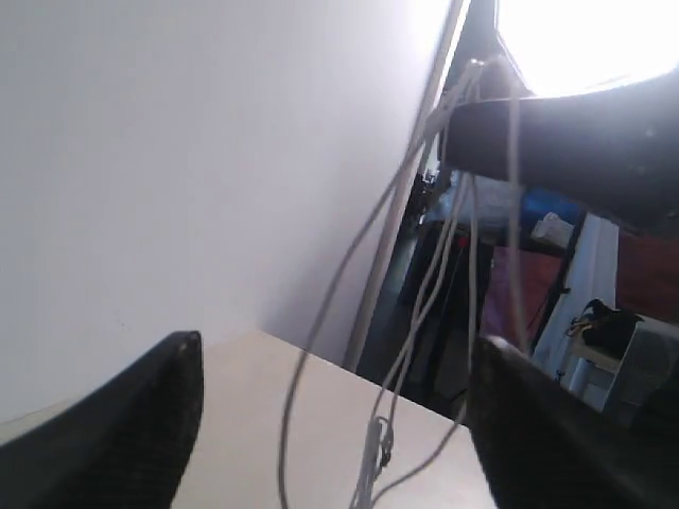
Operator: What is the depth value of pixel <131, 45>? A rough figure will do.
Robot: 51 cm
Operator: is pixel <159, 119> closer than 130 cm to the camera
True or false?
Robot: True
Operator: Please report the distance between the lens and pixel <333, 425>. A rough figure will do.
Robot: 70 cm
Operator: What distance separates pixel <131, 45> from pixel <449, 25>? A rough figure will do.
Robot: 95 cm
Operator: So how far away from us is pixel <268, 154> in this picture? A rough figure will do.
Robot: 79 cm
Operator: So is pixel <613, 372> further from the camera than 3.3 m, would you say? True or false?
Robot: False
